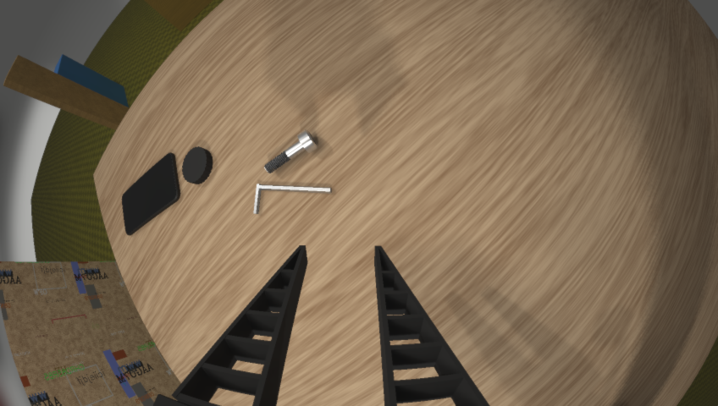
The estimated distance from the cap at pixel 197,165 to the bolt at pixel 293,150 is 13.8 centimeters.
The estimated distance from the hex key at pixel 286,189 to the phone at pixel 151,194 is 23.4 centimeters.
The estimated distance from the point at 135,354 to the point at 356,199 is 76.5 centimeters.
